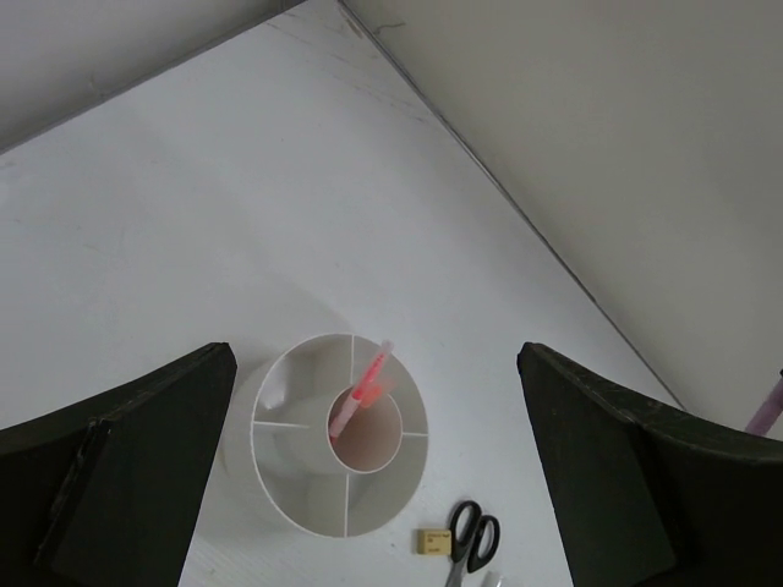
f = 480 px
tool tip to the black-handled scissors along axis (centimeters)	1.8
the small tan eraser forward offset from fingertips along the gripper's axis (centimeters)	2.7
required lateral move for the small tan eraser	right
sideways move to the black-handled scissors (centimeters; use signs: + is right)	+8.2
